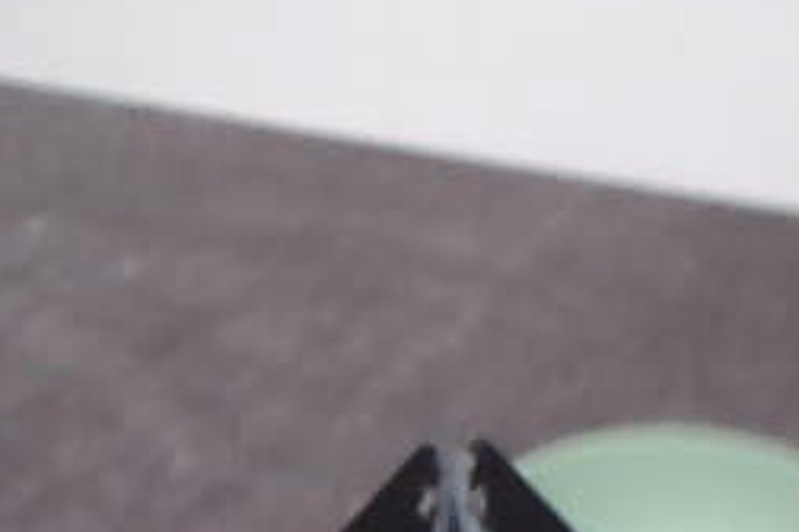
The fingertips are 24.2 cm off the work surface.
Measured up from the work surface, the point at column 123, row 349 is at 0.0 cm.
